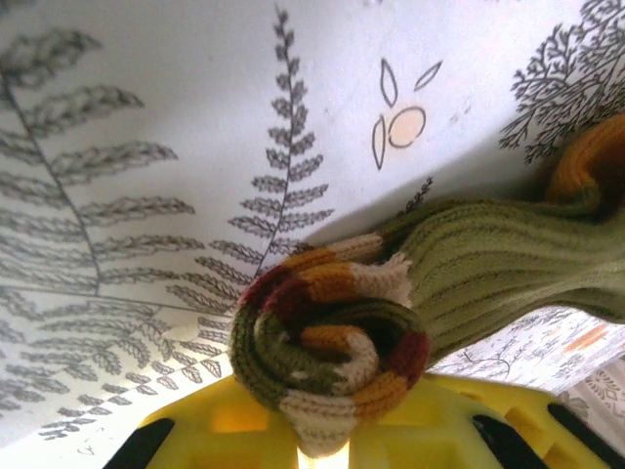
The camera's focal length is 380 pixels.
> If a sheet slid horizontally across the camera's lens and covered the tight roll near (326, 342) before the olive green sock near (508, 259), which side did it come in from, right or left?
Left.
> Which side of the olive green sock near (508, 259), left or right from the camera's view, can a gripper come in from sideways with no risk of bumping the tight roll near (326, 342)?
Right.
